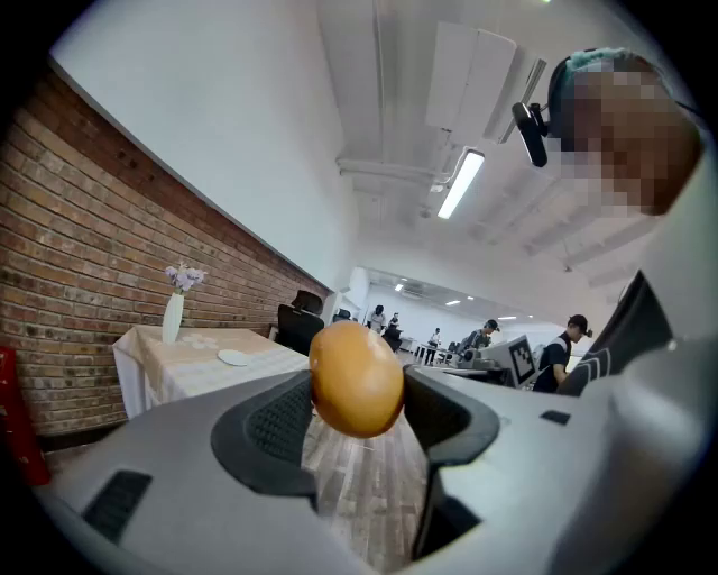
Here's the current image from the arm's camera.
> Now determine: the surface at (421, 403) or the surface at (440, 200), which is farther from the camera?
The surface at (440, 200).
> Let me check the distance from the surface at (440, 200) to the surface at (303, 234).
Approximately 2.12 m.
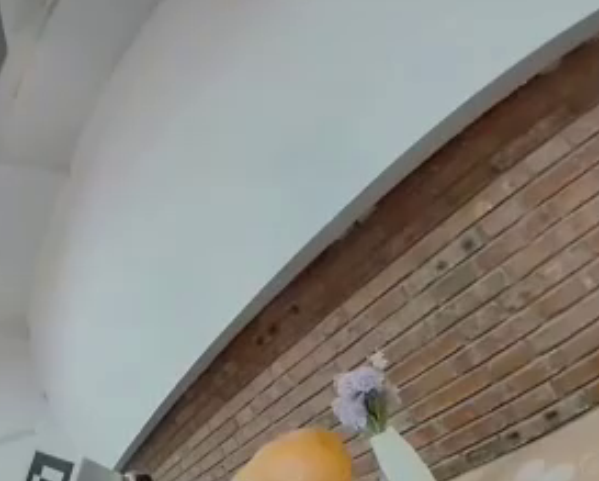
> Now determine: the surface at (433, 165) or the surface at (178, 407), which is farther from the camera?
The surface at (178, 407).
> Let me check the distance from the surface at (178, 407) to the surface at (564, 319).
Approximately 1.58 m.
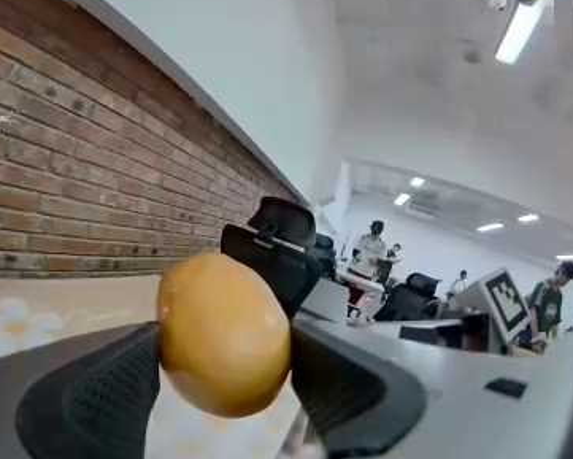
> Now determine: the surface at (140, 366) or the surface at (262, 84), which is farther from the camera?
The surface at (262, 84).
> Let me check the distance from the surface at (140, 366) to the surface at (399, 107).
Approximately 3.45 m.
